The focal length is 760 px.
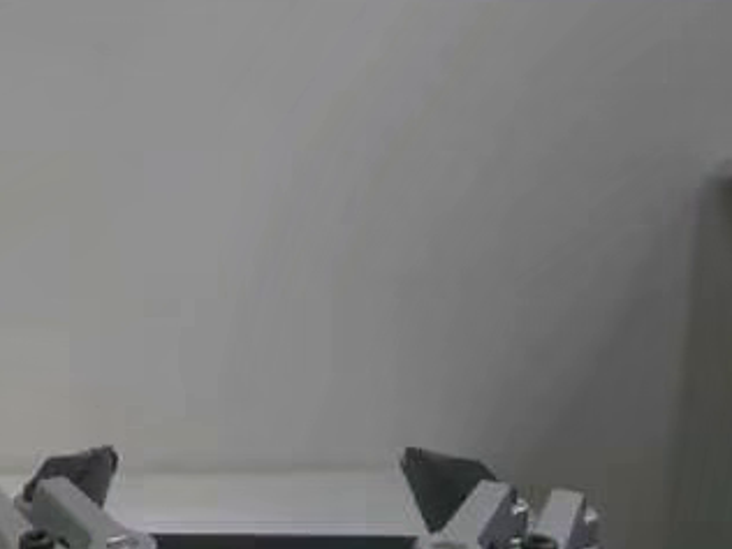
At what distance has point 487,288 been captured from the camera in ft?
2.369

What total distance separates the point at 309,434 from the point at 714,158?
1.515ft

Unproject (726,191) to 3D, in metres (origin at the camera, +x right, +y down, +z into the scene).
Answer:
(0.332, -0.078, 0.787)

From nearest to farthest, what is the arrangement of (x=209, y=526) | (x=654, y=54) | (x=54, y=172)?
1. (x=209, y=526)
2. (x=54, y=172)
3. (x=654, y=54)

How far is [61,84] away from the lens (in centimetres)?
60.6

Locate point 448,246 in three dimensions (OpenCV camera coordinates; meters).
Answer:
(0.069, -0.025, 0.709)

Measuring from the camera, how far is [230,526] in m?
0.522

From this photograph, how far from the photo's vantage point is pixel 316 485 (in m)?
0.635

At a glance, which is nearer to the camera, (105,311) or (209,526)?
(209,526)

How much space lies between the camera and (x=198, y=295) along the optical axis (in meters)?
0.647

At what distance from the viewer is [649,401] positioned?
0.774 meters

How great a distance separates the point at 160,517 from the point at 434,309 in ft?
1.012

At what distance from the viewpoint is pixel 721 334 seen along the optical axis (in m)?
0.792

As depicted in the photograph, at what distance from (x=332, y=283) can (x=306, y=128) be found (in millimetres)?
138

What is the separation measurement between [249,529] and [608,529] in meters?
0.400

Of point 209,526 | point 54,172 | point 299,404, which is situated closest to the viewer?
point 209,526

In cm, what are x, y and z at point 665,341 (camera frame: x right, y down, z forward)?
(27.6, 6.4, 77.6)

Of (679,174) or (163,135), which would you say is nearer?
(163,135)

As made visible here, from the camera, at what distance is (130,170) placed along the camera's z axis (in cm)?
62.5

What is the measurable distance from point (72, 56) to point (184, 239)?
0.593ft

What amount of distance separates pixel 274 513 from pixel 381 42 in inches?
16.07

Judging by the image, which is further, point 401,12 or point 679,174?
point 679,174

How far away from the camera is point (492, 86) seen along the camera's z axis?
0.714 meters
